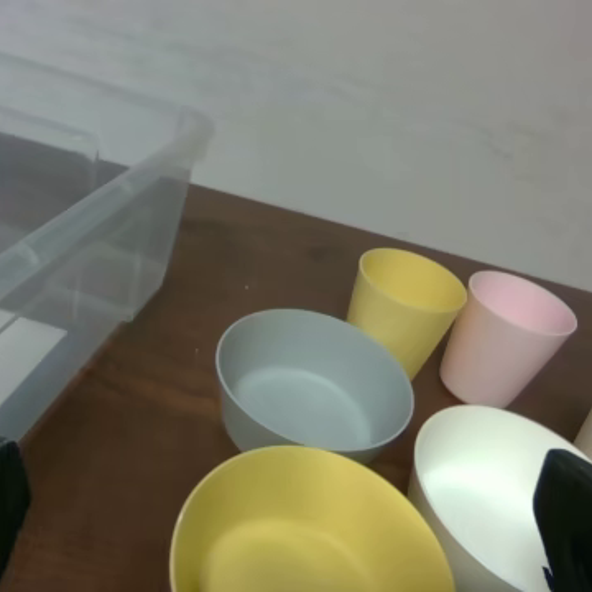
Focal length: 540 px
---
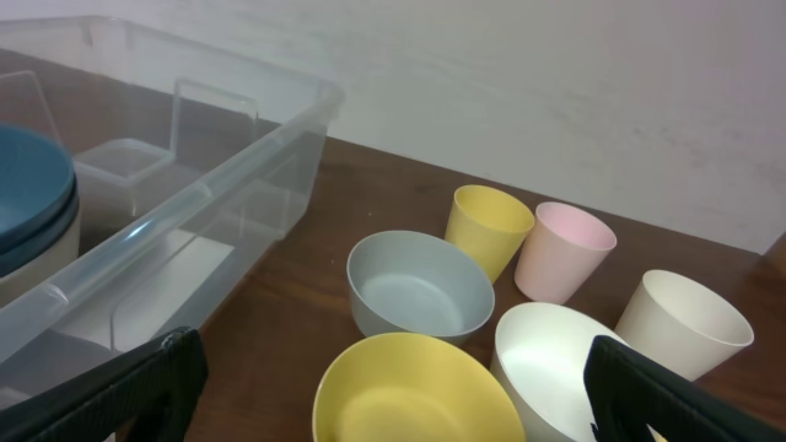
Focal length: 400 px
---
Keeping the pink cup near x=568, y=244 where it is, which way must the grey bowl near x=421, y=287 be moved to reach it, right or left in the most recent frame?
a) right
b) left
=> a
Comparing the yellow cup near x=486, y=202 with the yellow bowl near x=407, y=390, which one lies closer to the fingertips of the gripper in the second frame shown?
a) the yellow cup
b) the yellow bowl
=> b
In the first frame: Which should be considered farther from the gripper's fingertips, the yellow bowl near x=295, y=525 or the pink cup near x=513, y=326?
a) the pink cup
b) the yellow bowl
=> a
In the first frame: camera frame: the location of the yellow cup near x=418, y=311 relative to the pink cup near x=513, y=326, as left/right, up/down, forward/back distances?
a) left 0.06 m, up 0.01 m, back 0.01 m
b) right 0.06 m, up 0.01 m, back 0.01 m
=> a
